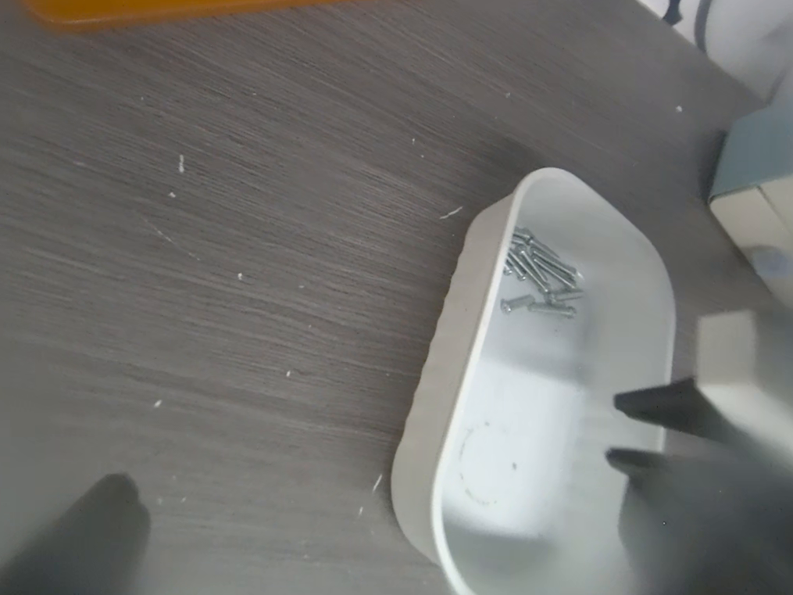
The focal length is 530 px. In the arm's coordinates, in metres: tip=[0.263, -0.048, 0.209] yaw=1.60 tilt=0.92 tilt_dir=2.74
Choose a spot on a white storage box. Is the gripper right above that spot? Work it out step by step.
White storage box: pixel (509, 492)
Going straight down, the gripper lands at: (172, 455)
Gap right in the image ≈ 0.213 m
Gap up in the image ≈ -0.028 m
Image right, in the arm's axes = (cos(yaw), sin(yaw)) = (cos(1.60), sin(1.60)) = (-0.029, 1.000)
Image up, in the arm's axes = (-sin(yaw), cos(yaw)) = (-1.000, -0.029)
Move = gap right × image right + gap up × image up = 0.213 × (-0.029, 1.000) + (-0.028) × (-1.000, -0.029) = (0.022, 0.214) m
New position = tip + move = (0.263, -0.048) + (0.022, 0.214) = (0.285, 0.166) m
Length of the move = √(0.022² + 0.214²) = 0.215 m
Lined up (within 0.02 m)? 0.215 ≥ 0.02, so no
